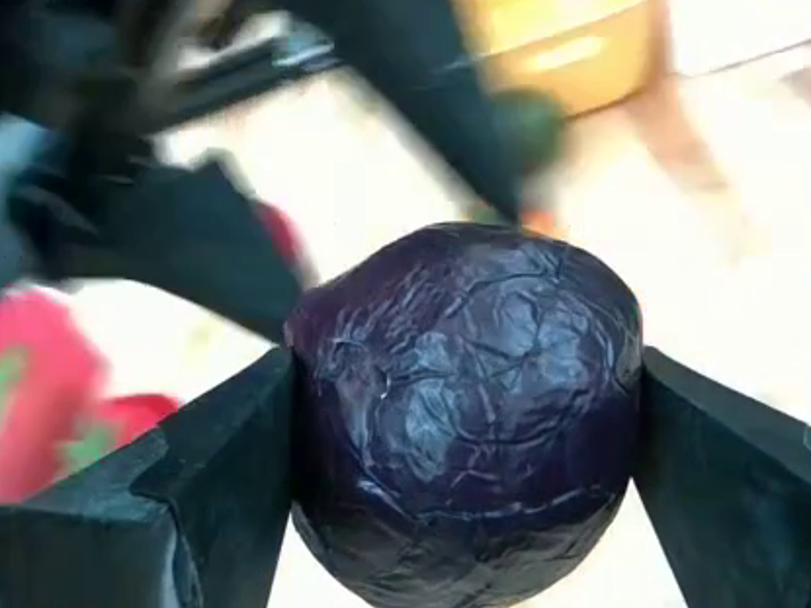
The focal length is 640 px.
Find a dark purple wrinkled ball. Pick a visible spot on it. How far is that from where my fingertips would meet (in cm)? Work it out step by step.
Where the fingertips would meet: at (462, 381), depth ≈ 11.0 cm
Dark purple wrinkled ball: at (464, 345), depth ≈ 8.7 cm
Forward = object depth - fingertip depth = 8.7 - 11.0 = -2.3 cm
Right of the fingertips ≈ -0.2 cm
Down from the fingertips ≈ -0.9 cm
Distance = sqrt(forward^2 + right^2 + down^2) = sqrt((-2.3)^2 + (-0.2)^2 + (-0.9)^2) = 2.5 cm
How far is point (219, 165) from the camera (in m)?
0.20
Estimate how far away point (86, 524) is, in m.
0.05
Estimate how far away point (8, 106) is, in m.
0.14
